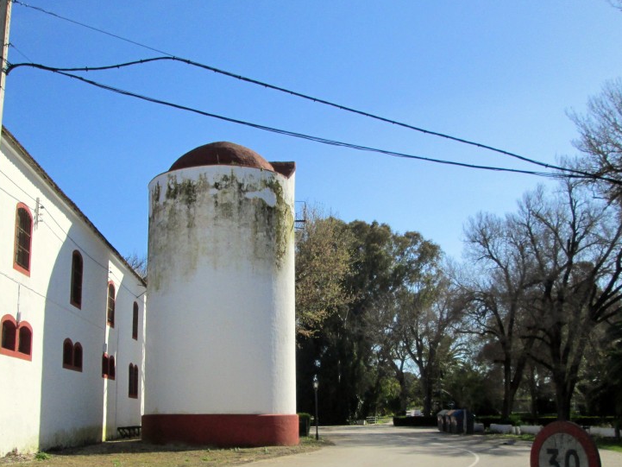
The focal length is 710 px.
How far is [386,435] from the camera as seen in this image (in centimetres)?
3677

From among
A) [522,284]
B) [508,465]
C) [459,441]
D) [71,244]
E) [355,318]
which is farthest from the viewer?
[355,318]

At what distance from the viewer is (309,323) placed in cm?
4063

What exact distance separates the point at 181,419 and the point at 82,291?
5893 mm

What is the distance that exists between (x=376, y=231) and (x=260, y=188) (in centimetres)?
3483

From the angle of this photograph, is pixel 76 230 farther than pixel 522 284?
No

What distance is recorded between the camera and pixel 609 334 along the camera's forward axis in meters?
33.0

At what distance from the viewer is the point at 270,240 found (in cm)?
2490

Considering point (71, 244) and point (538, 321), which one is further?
point (538, 321)

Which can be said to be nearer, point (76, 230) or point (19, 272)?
point (19, 272)

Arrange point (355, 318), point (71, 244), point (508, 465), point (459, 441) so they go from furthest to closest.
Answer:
point (355, 318) → point (459, 441) → point (71, 244) → point (508, 465)

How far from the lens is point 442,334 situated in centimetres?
4970

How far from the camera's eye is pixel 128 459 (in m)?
18.7

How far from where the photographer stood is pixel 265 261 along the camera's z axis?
24.6m

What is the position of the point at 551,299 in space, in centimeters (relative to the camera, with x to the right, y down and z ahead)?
(1217, 337, 3690)

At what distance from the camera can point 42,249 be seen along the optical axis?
2053 centimetres

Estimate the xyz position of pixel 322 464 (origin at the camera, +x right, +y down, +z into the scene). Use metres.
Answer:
(0.28, 5.94, 18.35)

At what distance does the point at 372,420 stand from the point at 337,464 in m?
46.0

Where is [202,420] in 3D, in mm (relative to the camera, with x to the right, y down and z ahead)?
(-3515, 6050, 22849)

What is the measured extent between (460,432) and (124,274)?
2018 centimetres

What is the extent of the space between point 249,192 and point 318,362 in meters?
30.5

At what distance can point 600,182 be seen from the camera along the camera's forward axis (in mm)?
16595

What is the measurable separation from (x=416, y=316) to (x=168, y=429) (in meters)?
35.8
